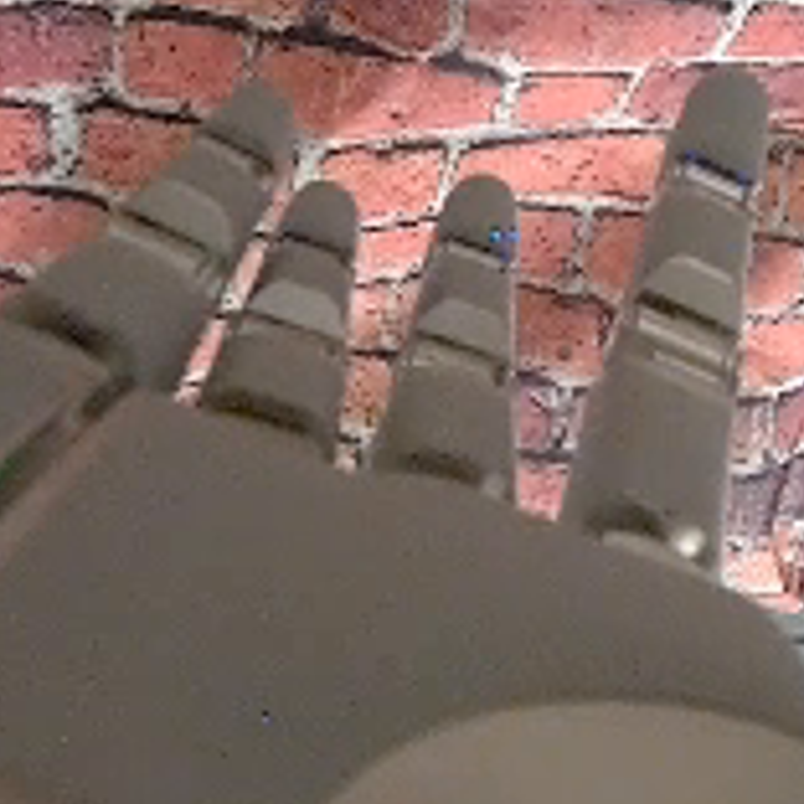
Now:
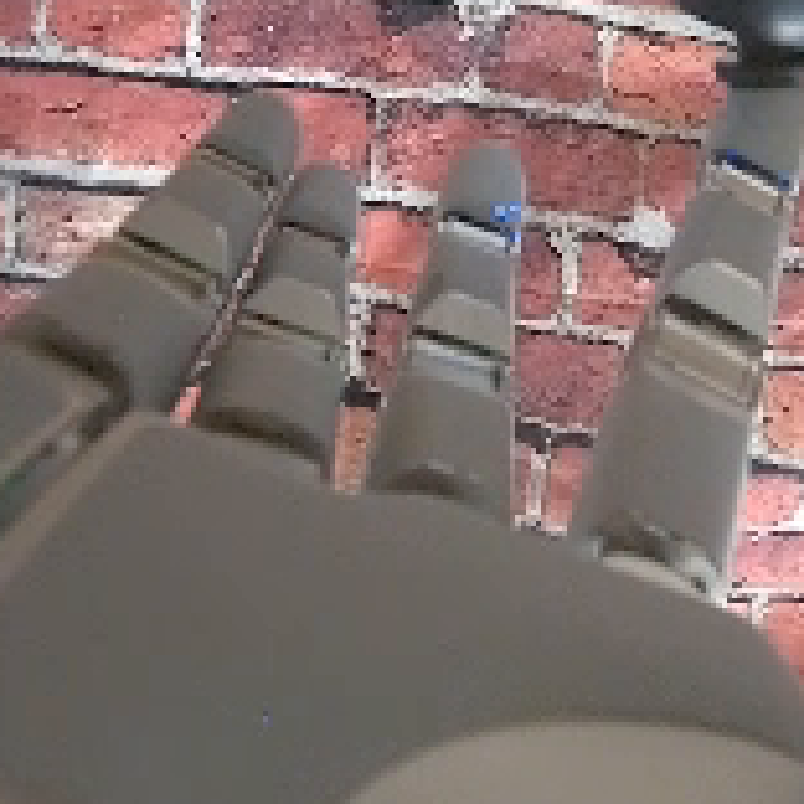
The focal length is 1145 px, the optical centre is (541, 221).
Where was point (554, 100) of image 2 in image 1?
out of view
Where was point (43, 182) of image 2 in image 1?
out of view
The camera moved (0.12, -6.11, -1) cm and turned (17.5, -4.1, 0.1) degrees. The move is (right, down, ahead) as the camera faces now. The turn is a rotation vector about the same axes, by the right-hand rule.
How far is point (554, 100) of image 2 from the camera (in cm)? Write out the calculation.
In image 1: out of view, so can't triangulate
Depth: about 81.1 cm
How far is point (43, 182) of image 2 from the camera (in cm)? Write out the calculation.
In image 1: out of view, so can't triangulate
Depth: about 75.7 cm
